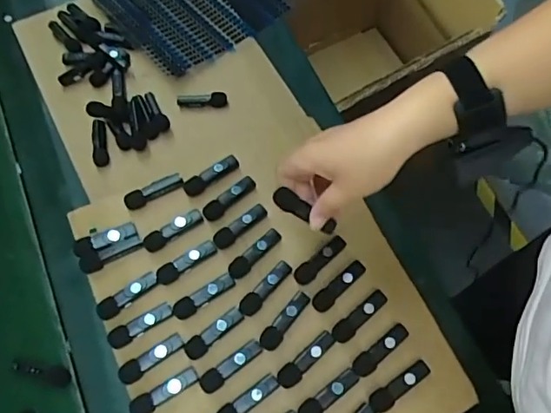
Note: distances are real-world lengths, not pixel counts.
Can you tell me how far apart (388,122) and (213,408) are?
11.73 inches

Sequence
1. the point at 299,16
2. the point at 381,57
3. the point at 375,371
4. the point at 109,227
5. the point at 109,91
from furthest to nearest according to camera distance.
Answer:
the point at 381,57 → the point at 299,16 → the point at 109,91 → the point at 109,227 → the point at 375,371

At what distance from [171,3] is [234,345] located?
1.669ft

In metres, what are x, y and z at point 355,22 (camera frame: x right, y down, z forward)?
(0.188, -0.437, 1.191)

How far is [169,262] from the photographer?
50.9cm

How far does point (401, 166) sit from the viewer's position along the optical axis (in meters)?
0.404

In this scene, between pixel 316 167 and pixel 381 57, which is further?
pixel 381 57

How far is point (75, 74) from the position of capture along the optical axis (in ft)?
2.211

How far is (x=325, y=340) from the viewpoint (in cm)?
48.1

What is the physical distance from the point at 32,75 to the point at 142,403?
0.469 meters

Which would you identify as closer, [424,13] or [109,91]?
[109,91]

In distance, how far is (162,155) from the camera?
0.629m

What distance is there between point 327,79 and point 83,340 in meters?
0.894

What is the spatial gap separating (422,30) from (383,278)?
2.941 feet

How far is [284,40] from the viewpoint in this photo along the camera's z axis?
2.315ft

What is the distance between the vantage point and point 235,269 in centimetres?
50.6

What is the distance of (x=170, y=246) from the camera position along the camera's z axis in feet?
1.702

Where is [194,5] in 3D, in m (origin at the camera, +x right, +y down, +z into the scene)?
(-0.119, -0.295, 0.738)

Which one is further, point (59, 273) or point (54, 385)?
point (59, 273)

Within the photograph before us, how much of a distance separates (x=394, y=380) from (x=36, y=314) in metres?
0.394

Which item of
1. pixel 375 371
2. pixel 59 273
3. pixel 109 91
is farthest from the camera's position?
pixel 109 91

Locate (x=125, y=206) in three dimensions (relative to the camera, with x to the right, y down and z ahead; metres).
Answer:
(-0.158, 0.000, 0.531)

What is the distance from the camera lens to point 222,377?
46.3cm
